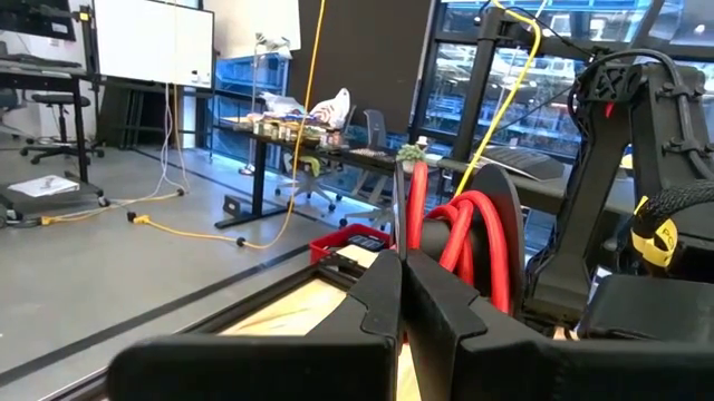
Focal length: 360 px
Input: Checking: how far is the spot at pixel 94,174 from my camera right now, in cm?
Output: 362.1 centimeters
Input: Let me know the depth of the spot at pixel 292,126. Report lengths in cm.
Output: 229.2 centimeters
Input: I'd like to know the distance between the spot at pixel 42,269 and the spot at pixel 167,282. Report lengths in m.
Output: 0.674 meters
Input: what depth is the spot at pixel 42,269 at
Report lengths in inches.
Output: 78.3 inches
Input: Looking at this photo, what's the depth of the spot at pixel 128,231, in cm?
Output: 257.1 centimeters
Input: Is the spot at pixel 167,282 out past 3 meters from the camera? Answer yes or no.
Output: no
